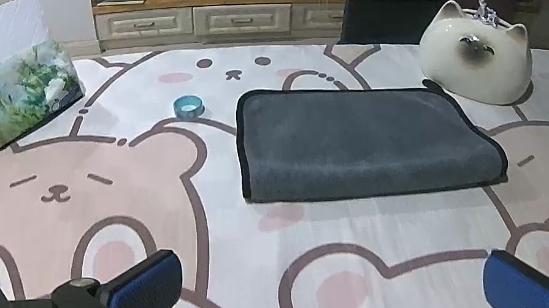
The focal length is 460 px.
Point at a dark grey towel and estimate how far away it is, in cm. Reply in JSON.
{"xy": [304, 144], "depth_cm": 52.4}
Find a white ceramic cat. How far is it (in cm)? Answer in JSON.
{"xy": [478, 56], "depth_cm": 61.2}
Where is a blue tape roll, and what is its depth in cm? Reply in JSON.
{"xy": [188, 106], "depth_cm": 56.9}
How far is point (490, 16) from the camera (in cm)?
61.6
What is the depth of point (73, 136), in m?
0.511
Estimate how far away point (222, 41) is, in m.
2.212
